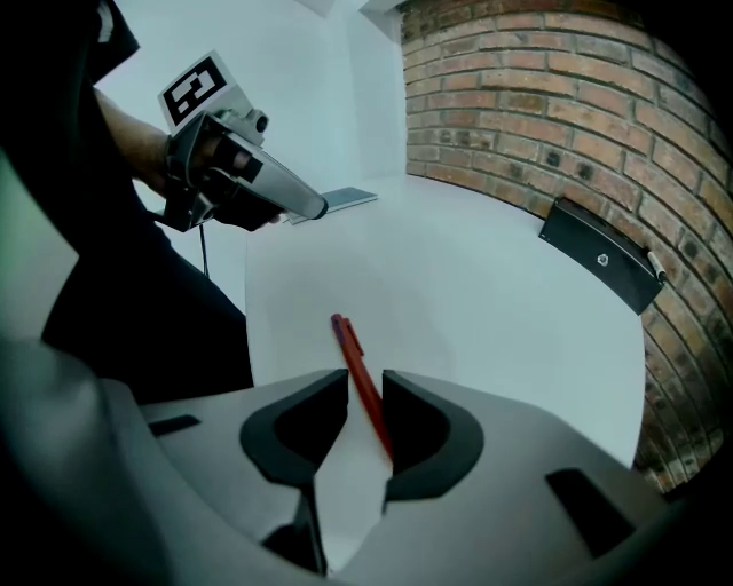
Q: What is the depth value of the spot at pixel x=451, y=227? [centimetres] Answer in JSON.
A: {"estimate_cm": 27.2}
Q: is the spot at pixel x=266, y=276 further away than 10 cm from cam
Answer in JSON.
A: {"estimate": true}
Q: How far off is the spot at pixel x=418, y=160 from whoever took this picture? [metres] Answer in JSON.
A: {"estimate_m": 0.548}
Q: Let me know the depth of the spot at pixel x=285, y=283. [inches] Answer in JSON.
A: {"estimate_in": 8.3}
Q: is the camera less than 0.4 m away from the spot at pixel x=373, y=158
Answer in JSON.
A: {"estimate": false}
